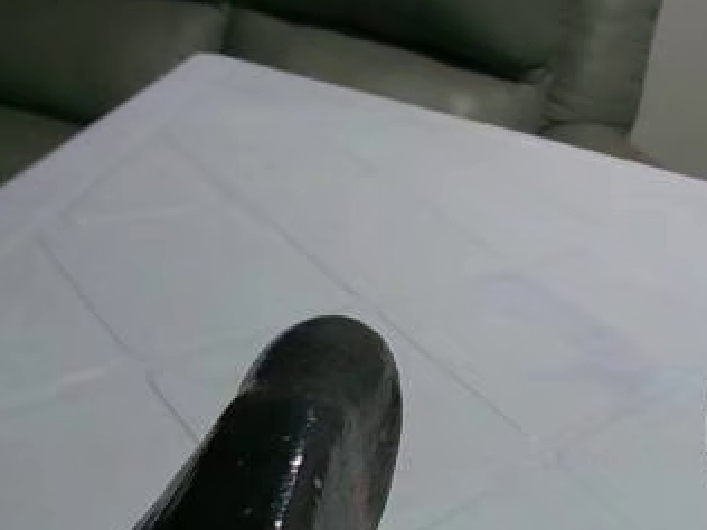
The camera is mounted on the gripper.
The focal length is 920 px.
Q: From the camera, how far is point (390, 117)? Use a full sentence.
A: From the lens, point (390, 117) is about 74.9 centimetres away.
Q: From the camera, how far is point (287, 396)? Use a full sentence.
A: From the lens, point (287, 396) is about 7.8 centimetres away.
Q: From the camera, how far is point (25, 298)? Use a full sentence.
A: From the lens, point (25, 298) is about 35.9 centimetres away.
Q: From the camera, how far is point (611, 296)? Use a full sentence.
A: From the lens, point (611, 296) is about 49.0 centimetres away.
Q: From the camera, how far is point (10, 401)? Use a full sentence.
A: From the lens, point (10, 401) is about 30.0 centimetres away.
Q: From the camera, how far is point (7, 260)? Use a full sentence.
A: From the lens, point (7, 260) is about 38.2 centimetres away.
